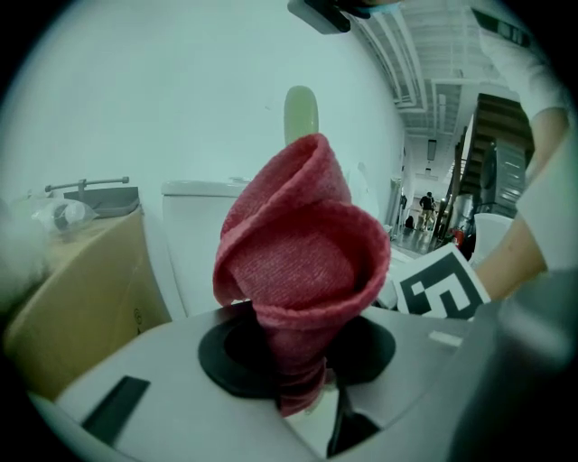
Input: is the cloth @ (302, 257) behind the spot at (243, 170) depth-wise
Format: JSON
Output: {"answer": false}
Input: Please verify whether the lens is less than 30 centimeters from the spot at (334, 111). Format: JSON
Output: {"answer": false}
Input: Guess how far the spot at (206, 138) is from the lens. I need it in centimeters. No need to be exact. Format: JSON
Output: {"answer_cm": 36}
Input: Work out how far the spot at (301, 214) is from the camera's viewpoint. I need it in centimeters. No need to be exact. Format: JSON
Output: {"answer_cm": 6}
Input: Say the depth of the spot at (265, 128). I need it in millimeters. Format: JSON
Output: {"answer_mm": 465}
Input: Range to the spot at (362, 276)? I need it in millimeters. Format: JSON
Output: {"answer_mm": 66}
